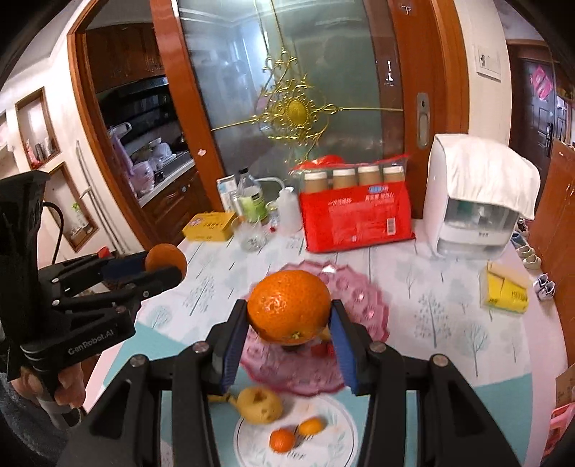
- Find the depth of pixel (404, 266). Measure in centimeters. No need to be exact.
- about 48 centimeters
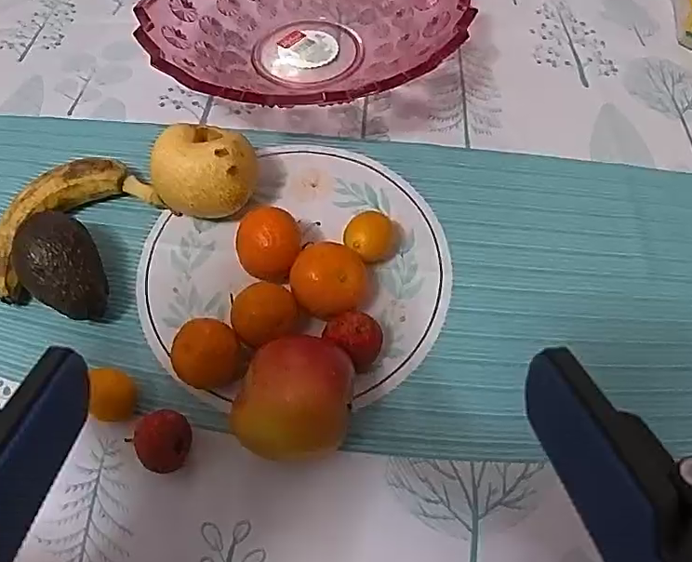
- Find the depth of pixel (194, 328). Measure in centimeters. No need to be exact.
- about 31 centimeters
